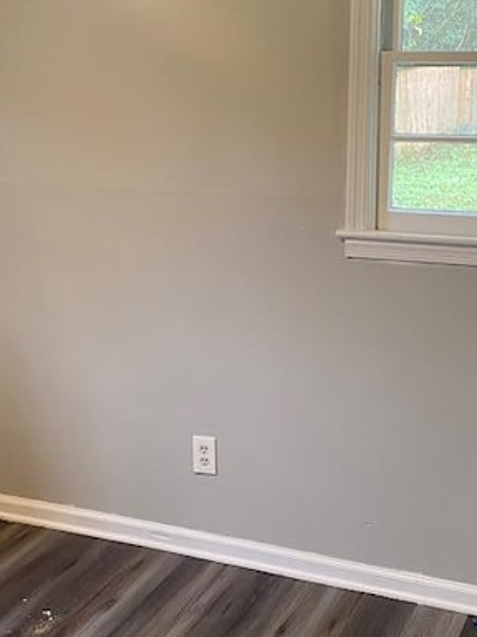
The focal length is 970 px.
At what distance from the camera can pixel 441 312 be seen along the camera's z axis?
2738 millimetres

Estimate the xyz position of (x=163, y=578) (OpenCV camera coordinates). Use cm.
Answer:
(-24, 82, 307)

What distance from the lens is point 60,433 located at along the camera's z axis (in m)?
3.33

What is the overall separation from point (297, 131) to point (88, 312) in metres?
0.92

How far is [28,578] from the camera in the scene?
10.1 ft

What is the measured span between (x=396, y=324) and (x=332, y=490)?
574 millimetres

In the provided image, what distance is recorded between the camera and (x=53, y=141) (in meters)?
3.06

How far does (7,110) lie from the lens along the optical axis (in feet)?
10.2

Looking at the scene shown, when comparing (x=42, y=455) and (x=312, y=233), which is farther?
(x=42, y=455)

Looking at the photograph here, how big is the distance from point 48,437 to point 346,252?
127 cm

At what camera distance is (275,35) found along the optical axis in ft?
8.98

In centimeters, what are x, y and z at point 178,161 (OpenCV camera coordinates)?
(-18, -47, 292)

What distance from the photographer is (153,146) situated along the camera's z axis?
9.66ft

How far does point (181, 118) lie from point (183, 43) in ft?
0.70

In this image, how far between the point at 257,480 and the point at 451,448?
0.63 metres

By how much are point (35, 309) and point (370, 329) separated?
45.0 inches

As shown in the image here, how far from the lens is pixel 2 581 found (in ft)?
10.0

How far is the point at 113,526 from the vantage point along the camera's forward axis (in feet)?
10.9

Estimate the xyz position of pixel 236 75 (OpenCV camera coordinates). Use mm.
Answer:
(-8, -699, 2804)
